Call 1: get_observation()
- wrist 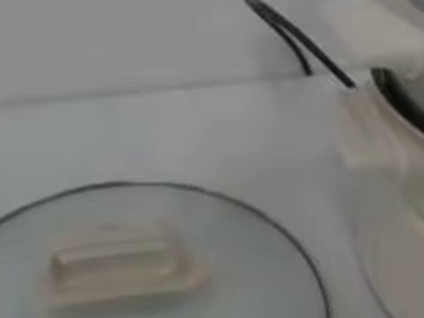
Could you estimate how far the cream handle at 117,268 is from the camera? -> Roughly 36.5 cm.
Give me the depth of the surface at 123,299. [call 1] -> 38.8 cm.
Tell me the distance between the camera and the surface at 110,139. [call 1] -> About 56.1 cm.
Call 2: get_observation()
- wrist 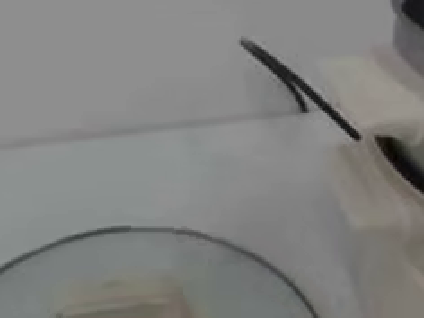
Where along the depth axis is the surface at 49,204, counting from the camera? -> The surface at 49,204 sits about 53.1 cm away.
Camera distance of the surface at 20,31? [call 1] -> That's 58.6 cm.
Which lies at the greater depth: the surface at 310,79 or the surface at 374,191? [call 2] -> The surface at 310,79.
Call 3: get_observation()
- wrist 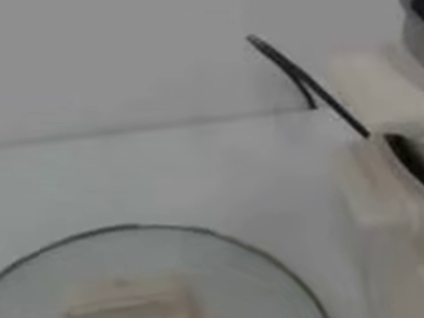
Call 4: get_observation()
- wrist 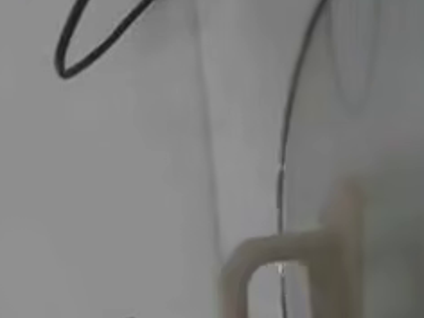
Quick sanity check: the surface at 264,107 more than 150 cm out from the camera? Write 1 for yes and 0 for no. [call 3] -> 0
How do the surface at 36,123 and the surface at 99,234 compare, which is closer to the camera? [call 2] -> The surface at 99,234.
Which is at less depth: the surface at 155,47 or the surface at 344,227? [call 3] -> The surface at 344,227 sits closer.
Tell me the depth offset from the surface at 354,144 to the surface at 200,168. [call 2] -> Roughly 20.9 cm.
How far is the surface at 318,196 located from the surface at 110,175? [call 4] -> About 24.3 cm apart.
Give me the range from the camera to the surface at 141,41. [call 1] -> That's 61.6 cm.
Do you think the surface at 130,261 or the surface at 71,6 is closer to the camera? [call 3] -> Closer: the surface at 130,261
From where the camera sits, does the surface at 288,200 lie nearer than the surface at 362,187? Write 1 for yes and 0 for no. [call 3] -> 0
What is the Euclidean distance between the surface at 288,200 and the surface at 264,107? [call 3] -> Best guess: 15.9 cm.
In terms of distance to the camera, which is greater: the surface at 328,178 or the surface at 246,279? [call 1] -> The farther one is the surface at 328,178.
